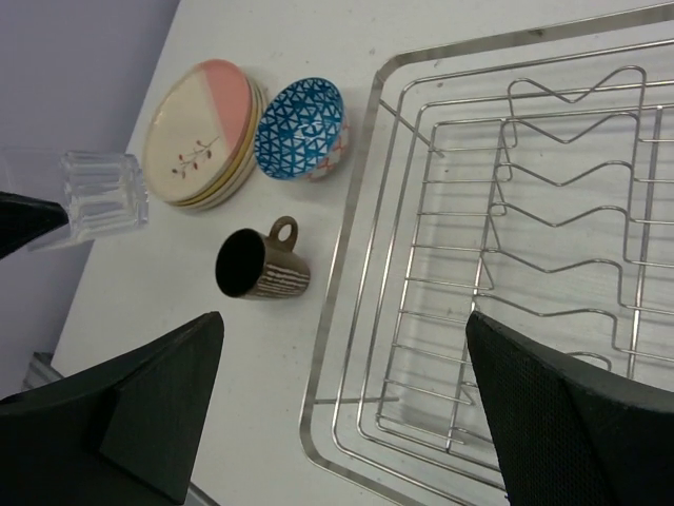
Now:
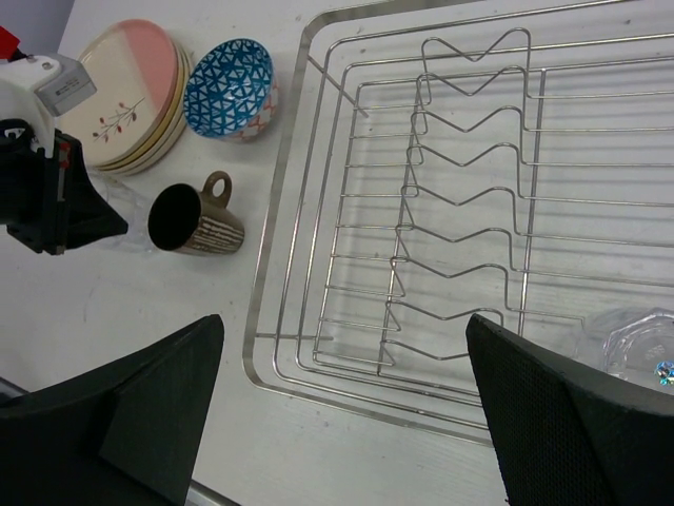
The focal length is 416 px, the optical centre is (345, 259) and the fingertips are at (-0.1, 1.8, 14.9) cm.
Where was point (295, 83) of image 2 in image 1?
[367, 123]
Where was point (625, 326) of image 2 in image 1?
out of view
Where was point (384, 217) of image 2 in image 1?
[460, 270]
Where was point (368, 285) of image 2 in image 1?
[439, 344]
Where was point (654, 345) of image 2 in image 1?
out of view
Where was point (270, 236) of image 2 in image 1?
[336, 284]
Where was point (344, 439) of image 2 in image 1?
out of view
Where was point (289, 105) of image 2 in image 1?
[359, 146]
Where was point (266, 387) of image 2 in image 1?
[323, 464]
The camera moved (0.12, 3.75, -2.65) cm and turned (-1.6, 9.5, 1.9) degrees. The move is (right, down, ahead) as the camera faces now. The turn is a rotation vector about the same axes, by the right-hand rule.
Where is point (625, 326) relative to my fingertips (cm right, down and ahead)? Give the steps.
Match in image 1: out of view, so can't triangulate
Depth by eye ≈ 21.4 cm
Right of the camera ≈ 14.6 cm
Down from the camera ≈ 3.5 cm
From the fingertips = (right, down, depth) - fingertips = (14.6, 3.5, 21.4) - (-0.1, 1.8, 14.9) = (14.7, 1.7, 6.5) cm
If I closed now, would that point be between the fingertips? no
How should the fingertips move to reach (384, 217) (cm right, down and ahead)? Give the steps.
Match in image 1: (460, 270)
Lens distortion: small
Corrected for the turn = (460, 270) rotated by (1.6, -9.5, -1.9) degrees = (388, 256)
Parallax in y = 256 - 217 = 39 px
Pixels from centre = 256 - 259 = -3 px
Depth = (focal length * move down - pixels from centre * move ahead) / parallax = (416 * 3.75 - (-3) * (-2.65)) / 39 = (1560 - 7.95) / 39 = 1552.05 / 39 = 39.8 cm
Right of the camera = (x - centre x) * depth / focal length = (384 - 345) * 39.8 / 416 = 3.7 cm
Down from the camera = (y - centre y) * depth / focal length = (217 - 259) * 39.8 / 416 = -4.0 cm
From the fingertips = (right, down, depth) - fingertips = (3.7, -4.0, 39.8) - (-0.1, 1.8, 14.9) = (3.8, -5.8, 24.9) cm
If I closed now, would that point be between the fingertips? no
